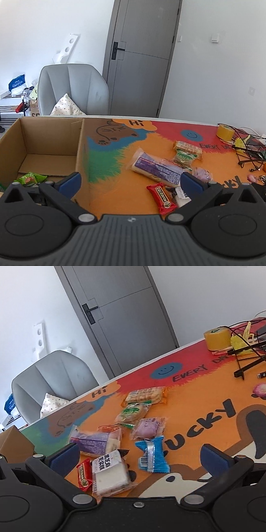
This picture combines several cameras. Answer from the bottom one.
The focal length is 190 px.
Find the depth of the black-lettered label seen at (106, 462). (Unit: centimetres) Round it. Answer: Around 26 cm
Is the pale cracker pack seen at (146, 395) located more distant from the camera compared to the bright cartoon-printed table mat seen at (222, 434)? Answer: Yep
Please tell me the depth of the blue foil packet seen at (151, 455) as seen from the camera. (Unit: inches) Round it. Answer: Around 10 in
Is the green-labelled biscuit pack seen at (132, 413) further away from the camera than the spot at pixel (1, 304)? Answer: Nope
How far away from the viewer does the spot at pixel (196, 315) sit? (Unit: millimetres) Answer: Around 1287 mm
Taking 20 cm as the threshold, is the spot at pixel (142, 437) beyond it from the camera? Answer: Yep
